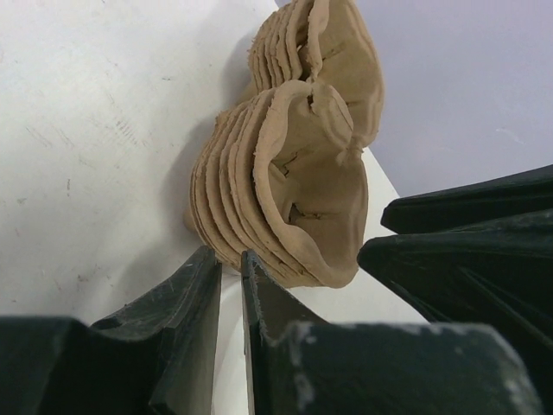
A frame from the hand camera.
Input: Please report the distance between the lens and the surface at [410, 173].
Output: 52.6 cm
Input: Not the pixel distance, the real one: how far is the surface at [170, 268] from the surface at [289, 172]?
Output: 9.9 cm
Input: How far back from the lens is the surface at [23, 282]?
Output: 16.6 cm
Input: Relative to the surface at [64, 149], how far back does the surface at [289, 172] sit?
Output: 5.8 cm
